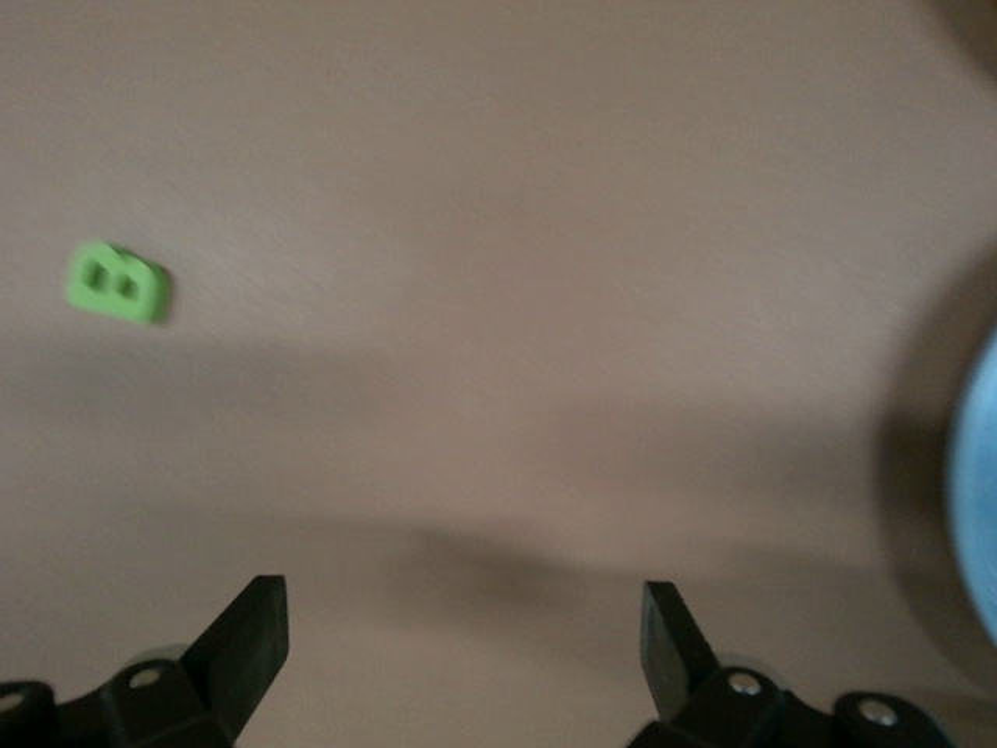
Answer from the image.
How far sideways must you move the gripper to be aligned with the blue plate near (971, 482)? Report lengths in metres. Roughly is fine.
right by 0.17 metres
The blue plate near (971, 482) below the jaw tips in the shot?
no
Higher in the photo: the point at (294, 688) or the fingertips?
the fingertips
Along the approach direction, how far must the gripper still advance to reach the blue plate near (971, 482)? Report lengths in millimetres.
about 39 millimetres
